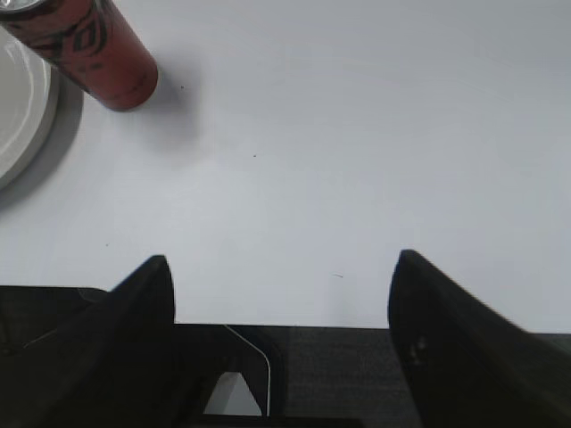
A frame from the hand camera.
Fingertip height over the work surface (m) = 0.206
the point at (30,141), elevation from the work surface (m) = 0.032
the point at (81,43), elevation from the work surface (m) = 0.097
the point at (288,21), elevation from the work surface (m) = 0.000
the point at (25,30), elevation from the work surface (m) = 0.124
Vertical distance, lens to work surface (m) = 0.330
